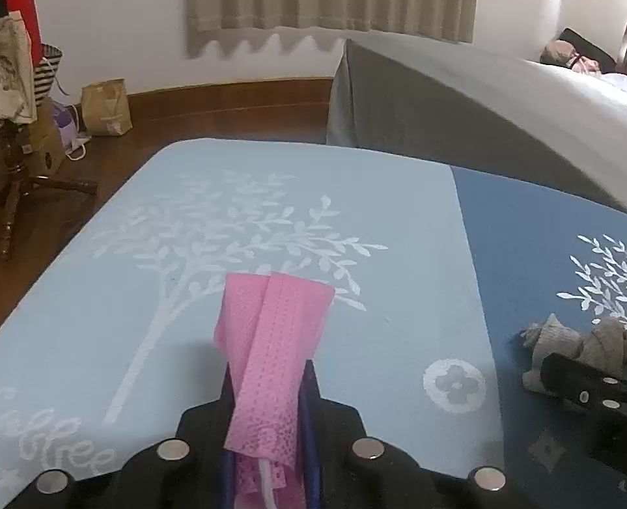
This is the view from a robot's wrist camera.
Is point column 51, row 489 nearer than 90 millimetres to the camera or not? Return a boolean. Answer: true
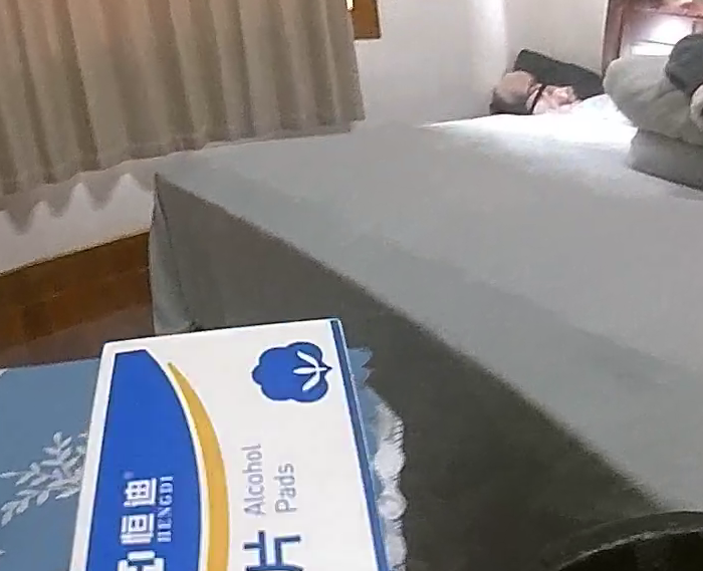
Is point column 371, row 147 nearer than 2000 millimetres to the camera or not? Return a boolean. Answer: true
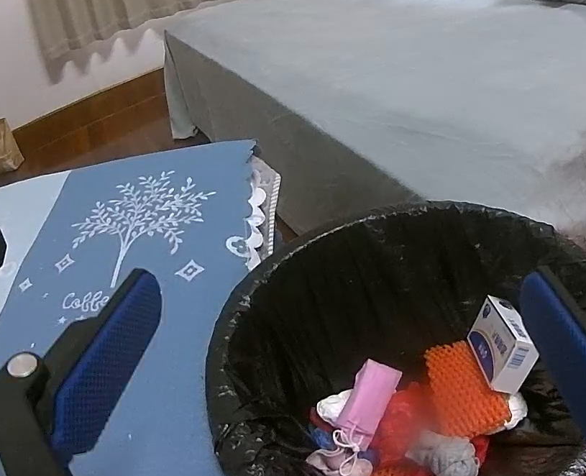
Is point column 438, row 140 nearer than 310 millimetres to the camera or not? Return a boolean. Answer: false
